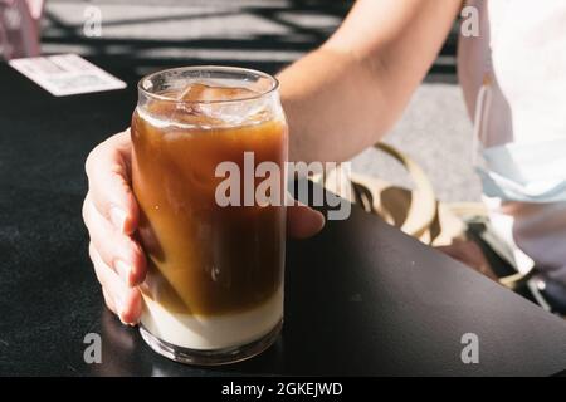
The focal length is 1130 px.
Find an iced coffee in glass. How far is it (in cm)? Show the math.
Position in the image: (204, 228)
Opposite edges: (206, 67), (214, 363)
Size in the image = √((214 − 206)² + (363 − 67)²) = 296 px
True size ≈ 13.6 cm
Depth = focal length × true size ÷ size in the image = 1130 × 13.6 ÷ 296 = 51.9 cm
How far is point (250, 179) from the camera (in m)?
0.508
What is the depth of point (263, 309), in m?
0.532
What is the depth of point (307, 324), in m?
0.557
